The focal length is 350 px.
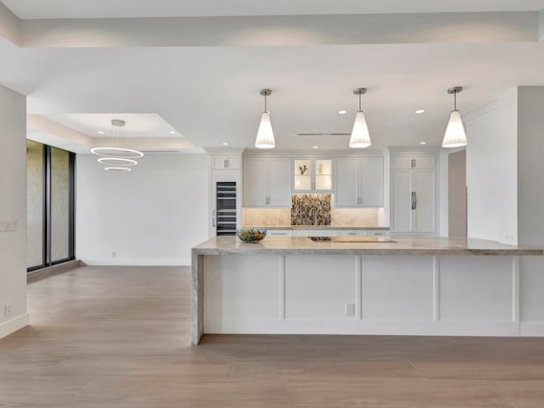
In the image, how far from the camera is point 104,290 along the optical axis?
17.3 ft

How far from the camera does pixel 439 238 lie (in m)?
3.96

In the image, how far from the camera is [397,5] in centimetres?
238

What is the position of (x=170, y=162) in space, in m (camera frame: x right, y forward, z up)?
(-2.22, 7.54, 0.91)

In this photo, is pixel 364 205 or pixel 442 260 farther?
pixel 364 205

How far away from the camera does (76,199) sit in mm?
7449

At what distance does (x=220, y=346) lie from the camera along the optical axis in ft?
10.2

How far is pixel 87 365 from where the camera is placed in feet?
8.90

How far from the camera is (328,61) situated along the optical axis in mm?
2756

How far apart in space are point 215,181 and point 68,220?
136 inches

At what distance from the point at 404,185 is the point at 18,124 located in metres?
5.96

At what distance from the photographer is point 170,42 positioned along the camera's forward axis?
8.13 ft

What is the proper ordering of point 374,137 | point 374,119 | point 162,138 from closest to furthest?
point 374,119 < point 374,137 < point 162,138

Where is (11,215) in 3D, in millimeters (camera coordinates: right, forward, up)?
(-2615, 3412, -111)

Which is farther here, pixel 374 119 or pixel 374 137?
pixel 374 137

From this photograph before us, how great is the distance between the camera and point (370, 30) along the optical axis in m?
2.48

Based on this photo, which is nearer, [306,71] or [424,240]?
[306,71]

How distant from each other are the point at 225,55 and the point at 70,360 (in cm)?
275

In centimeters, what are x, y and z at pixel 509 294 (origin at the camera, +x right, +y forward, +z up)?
(229, 341, -88)

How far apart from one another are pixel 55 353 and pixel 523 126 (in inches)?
188

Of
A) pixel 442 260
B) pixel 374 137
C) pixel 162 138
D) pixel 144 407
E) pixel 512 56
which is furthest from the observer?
pixel 162 138

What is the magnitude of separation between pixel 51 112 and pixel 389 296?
4.41 meters

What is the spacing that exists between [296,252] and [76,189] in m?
6.32
